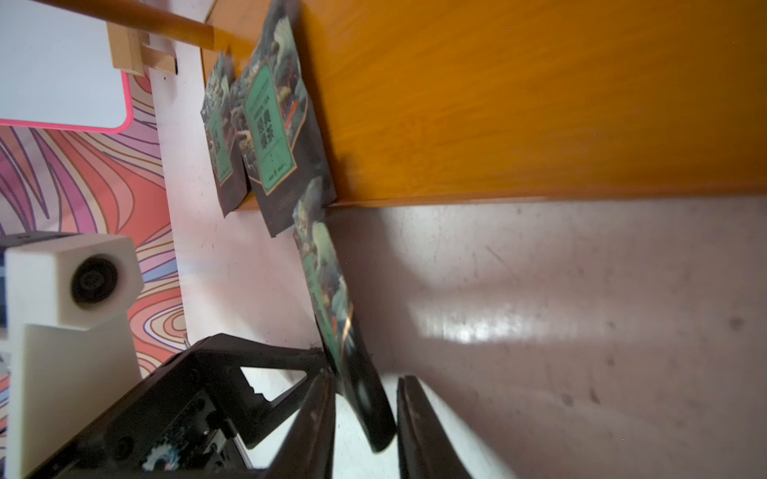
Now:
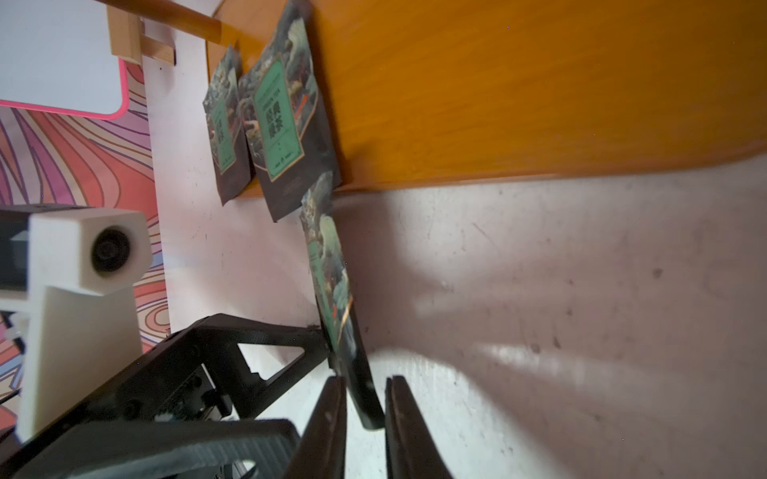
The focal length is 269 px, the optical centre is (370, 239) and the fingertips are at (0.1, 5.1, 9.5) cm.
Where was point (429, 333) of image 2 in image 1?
[439, 367]
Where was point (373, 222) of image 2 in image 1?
[373, 240]
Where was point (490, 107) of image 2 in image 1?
[502, 112]
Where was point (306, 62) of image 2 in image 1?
[294, 65]
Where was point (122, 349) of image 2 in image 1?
[114, 383]
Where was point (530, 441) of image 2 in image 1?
out of view
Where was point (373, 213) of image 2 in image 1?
[372, 230]
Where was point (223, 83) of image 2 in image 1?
[217, 91]
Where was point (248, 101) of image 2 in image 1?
[239, 110]
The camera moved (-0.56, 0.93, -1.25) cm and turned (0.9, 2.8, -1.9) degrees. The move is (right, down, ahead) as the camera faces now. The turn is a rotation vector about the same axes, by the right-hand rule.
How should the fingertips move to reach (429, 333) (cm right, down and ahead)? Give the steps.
Match in image 1: (439, 367)
Lens distortion: small
Corrected for the turn = (439, 367) rotated by (-0.9, -2.8, 1.9) degrees = (421, 373)
Shift in y = 373 − 333 = 40 px
Pixels from centre = 373 − 239 = 134 px
Depth = (focal length × move down − pixels from centre × move ahead) / shift = (269 × 0.93 − 134 × (-1.25)) / 40 = (250.17 − (-167.5)) / 40 = 417.67 / 40 = 10.4 cm
Right of the camera ≈ 2.3 cm
Down from the camera ≈ 3.4 cm
From the fingertips = (right, down, depth) − fingertips = (2.3, 3.4, 10.4) − (0.1, 5.1, 9.5) = (2.2, -1.7, 0.9) cm
Would closing now pinch that exact spot? no
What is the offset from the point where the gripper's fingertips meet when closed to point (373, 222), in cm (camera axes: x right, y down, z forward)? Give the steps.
Match in image 1: (373, 240)
Lens distortion: small
Corrected for the turn = (373, 240) rotated by (-0.9, -2.8, 1.9) degrees = (360, 244)
Shift in y = 244 − 222 = 22 px
Pixels from centre = 244 − 239 = 5 px
Depth = (focal length × move down − pixels from centre × move ahead) / shift = (269 × 0.93 − 5 × (-1.25)) / 22 = (250.17 − (-6.25)) / 22 = 256.42 / 22 = 11.7 cm
Right of the camera = (x − centre x) × depth / focal length = (373 − 370) × 11.7 / 269 = 0.1 cm
Down from the camera = (y − centre y) × depth / focal length = (222 − 239) × 11.7 / 269 = -0.7 cm
From the fingertips = (right, down, depth) − fingertips = (0.1, -0.7, 11.7) − (0.1, 5.1, 9.5) = (0.0, -5.8, 2.2) cm
Would closing now pinch that exact spot? no
